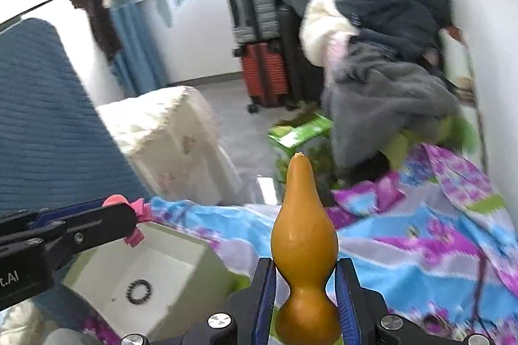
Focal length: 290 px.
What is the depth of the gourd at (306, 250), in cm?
12.1
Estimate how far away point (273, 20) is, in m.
1.320
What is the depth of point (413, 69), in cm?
63.7
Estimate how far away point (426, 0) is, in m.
0.730
